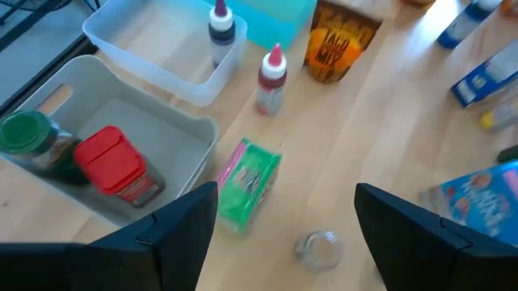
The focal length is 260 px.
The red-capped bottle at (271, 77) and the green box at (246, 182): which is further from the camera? The red-capped bottle.
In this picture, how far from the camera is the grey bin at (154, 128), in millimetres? Roughly 356 mm.
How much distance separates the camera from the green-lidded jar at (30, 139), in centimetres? Roughly 22.5 cm.
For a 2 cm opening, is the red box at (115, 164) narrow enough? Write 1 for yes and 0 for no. 0
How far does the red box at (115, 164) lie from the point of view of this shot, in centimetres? Roughly 25.1 cm.
